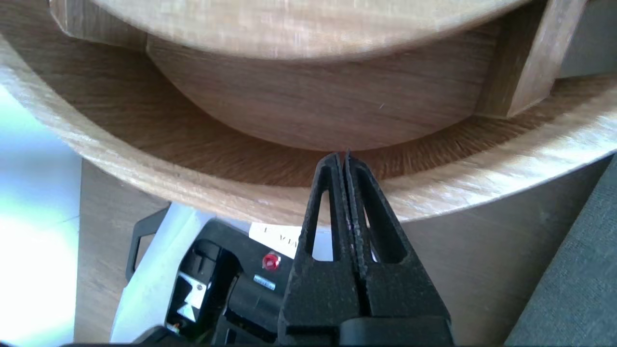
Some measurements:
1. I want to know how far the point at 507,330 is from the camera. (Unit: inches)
About 28.8in
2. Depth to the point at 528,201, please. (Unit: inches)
About 26.1in
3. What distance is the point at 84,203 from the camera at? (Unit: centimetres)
About 96.8cm
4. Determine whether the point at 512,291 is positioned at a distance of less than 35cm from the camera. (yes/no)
No
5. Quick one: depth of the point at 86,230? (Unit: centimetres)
About 99.3cm
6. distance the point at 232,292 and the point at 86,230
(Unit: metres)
About 0.666m
